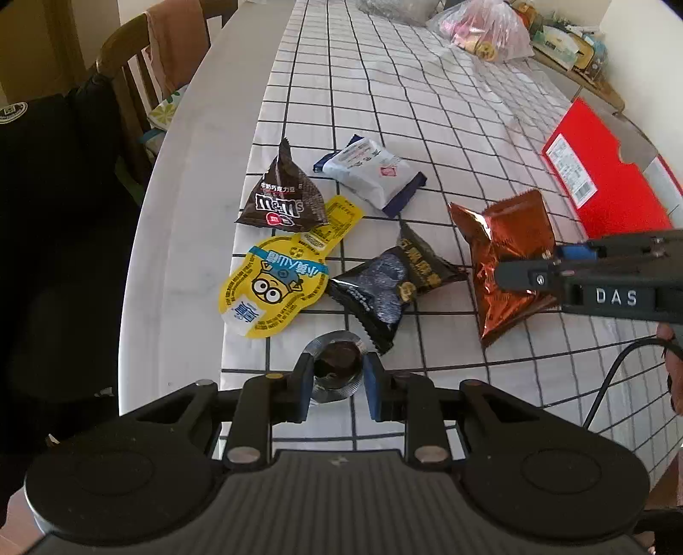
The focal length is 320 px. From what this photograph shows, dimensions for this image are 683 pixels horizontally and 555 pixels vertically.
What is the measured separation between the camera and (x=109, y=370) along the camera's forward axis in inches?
13.23

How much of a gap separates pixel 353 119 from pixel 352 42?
251 mm

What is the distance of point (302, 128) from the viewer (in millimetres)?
276

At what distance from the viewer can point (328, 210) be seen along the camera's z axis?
0.719 feet

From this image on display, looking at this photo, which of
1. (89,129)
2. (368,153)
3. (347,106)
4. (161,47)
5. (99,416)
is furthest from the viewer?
(161,47)

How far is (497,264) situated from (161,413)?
0.19 meters

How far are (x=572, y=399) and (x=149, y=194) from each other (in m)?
0.38

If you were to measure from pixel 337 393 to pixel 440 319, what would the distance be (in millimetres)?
97

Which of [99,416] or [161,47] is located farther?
[161,47]

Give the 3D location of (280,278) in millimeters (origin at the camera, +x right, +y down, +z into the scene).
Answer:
(-35, -4, 191)

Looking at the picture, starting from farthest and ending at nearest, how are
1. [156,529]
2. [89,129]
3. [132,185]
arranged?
[132,185], [89,129], [156,529]

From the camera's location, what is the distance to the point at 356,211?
223 mm

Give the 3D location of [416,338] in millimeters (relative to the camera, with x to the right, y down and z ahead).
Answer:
(50, 34, 199)

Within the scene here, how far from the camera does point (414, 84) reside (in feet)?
1.19

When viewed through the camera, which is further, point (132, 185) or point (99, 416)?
point (132, 185)

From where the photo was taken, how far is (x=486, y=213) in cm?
19.3

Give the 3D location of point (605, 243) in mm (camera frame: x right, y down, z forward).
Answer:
(190, -29, 167)

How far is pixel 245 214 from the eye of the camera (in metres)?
0.21

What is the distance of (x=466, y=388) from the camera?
88mm

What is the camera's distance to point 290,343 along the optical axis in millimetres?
184

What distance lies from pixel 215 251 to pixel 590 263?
221 millimetres

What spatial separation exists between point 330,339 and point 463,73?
518 mm
